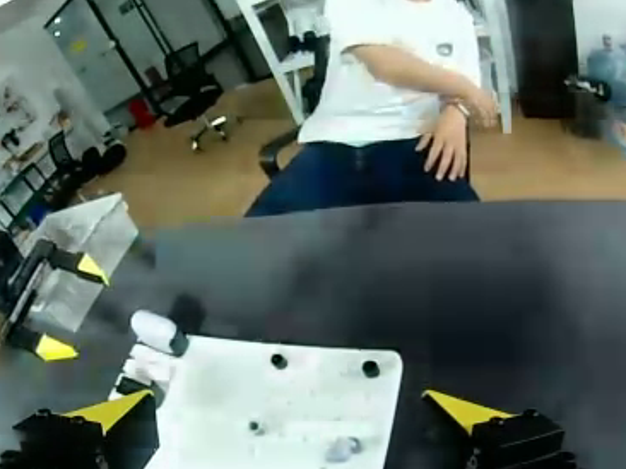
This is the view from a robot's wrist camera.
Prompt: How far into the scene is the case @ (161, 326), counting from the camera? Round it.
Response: 33 centimeters.

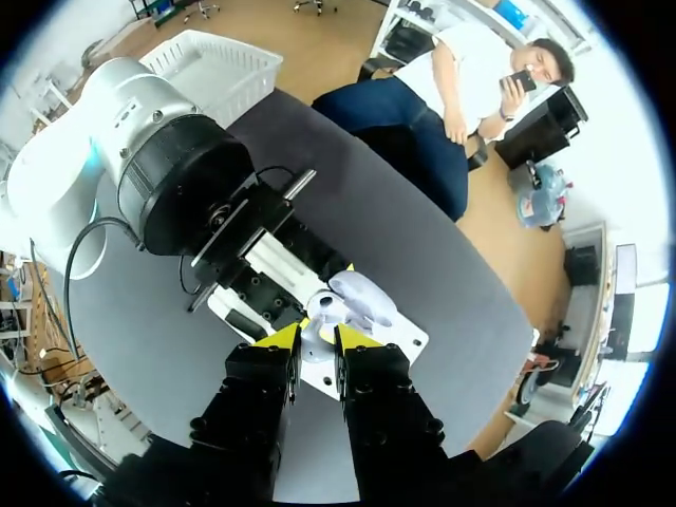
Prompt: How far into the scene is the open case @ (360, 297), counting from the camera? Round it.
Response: 13 centimeters.

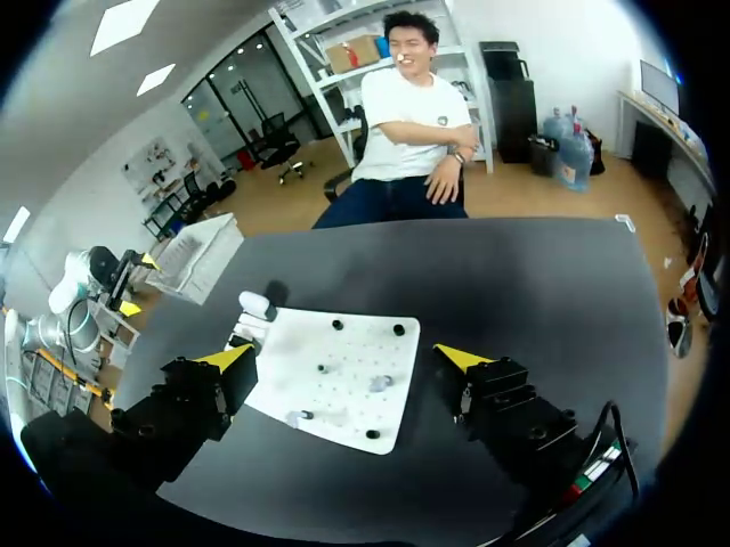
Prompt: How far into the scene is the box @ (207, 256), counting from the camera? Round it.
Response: 49 centimeters.

